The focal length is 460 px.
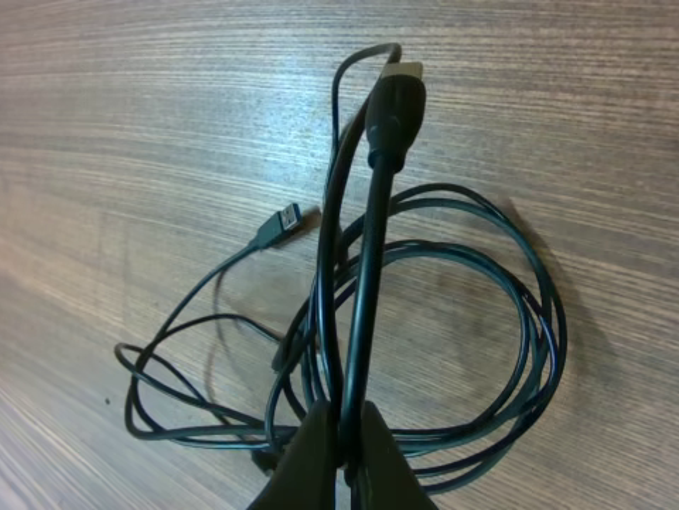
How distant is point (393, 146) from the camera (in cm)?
9.6

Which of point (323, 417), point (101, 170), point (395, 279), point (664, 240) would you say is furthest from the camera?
point (101, 170)

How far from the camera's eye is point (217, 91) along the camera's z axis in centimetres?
30.5

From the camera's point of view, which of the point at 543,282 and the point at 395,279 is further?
the point at 395,279

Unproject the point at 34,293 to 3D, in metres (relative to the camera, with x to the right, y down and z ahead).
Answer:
(-0.301, 0.038, 0.454)

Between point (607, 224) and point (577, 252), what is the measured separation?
17 millimetres

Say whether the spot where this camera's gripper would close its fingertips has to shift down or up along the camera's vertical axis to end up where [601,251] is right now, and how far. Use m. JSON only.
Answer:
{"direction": "up", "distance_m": 0.036}

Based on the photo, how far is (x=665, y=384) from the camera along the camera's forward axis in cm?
18.7

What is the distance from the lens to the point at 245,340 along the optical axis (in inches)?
12.16

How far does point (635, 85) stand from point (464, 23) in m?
0.081

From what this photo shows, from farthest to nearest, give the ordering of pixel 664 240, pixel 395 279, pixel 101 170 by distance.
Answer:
pixel 101 170, pixel 395 279, pixel 664 240

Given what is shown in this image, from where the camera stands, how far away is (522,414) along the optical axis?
207mm

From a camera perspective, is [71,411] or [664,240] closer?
[664,240]

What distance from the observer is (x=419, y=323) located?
242 mm

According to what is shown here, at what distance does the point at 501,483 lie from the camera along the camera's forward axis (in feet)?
0.740

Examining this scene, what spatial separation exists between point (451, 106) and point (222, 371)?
22.9 centimetres

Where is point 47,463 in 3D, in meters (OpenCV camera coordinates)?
(-0.298, 0.213, 0.468)

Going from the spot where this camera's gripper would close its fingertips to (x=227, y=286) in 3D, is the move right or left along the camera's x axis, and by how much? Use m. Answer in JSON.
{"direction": "left", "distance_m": 0.078}

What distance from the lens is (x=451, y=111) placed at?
0.224m

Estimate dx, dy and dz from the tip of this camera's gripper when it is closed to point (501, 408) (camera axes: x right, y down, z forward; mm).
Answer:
(76, 39, 123)

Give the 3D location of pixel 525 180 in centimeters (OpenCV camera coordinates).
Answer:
(8.6, -3.4, 20.9)

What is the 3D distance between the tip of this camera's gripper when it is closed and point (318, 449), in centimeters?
2.6

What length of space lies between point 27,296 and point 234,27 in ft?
1.153

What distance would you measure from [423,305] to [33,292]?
409 mm

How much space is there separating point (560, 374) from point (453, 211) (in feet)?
0.292

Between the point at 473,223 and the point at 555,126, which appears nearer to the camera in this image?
the point at 555,126

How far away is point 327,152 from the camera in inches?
10.38
